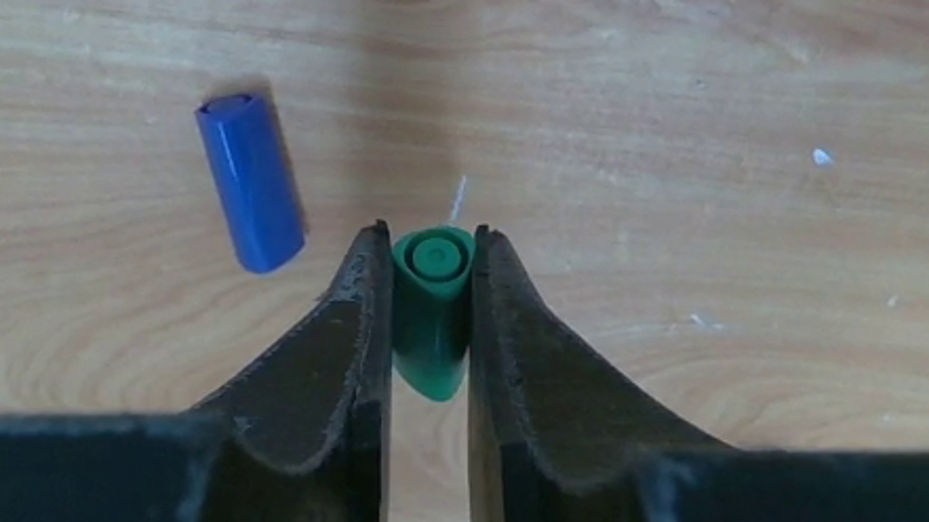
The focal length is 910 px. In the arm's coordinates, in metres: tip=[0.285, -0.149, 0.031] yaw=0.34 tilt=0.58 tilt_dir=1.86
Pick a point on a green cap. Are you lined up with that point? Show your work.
Green cap: at (432, 253)
Where the gripper would land: (433, 203)
Gap right in the picture ~ -0.001 m
Gap up in the picture ~ 0.008 m, ignoring height (the point only appears below the landing spot because of the viewpoint)
Picture right, in the arm's axes = (cos(yaw), sin(yaw)) = (cos(0.34), sin(0.34)) = (0.943, 0.333)
Picture up, in the arm's axes = (-sin(yaw), cos(yaw)) = (-0.333, 0.943)
Move = gap right * picture right + gap up * picture up = -0.001 * (0.943, 0.333) + 0.008 * (-0.333, 0.943) = (-0.004, 0.007) m
New position = tip + move = (0.285, -0.149) + (-0.004, 0.007) = (0.281, -0.142) m
Length of the move = sqrt((-0.004)**2 + 0.007**2) = 0.008 m
Lined up (within 0.02 m)? 0.008 < 0.02, so yes
